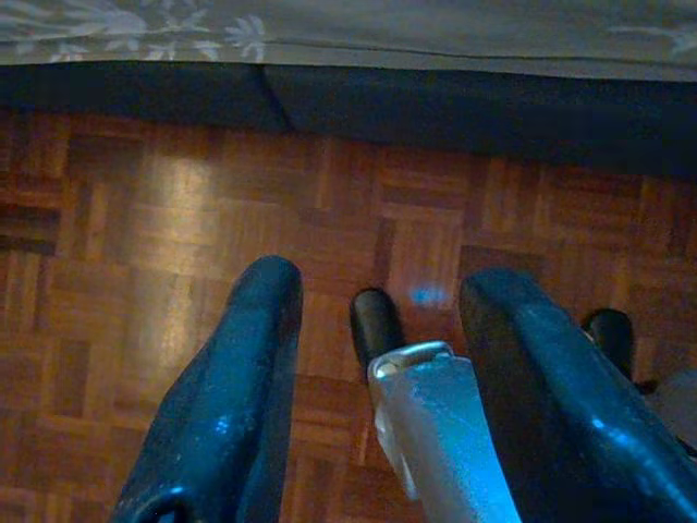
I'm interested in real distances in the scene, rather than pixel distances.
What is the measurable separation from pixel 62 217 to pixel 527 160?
742 mm

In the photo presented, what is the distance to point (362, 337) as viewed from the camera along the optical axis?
647 mm

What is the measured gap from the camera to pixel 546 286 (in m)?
0.660

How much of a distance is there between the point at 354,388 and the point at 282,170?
35.6 centimetres

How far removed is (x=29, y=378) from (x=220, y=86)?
0.582m

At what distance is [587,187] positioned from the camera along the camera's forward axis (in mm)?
657

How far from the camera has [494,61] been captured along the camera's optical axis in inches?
14.44

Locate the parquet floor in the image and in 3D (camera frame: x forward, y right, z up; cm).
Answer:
(163,219), at (68.6, -30.0, 6.6)

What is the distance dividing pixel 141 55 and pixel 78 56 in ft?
0.214

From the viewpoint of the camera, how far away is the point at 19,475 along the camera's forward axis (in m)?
0.696

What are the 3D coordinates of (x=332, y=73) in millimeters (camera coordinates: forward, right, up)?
(413, -20, 179)

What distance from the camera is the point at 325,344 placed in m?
0.678

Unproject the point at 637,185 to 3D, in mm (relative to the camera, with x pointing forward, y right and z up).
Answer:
(652, 429, 115)

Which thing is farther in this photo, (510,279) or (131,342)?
(131,342)

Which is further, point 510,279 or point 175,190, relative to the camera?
point 175,190

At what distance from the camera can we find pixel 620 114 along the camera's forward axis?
1.387ft

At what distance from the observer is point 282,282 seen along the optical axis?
0.086 m
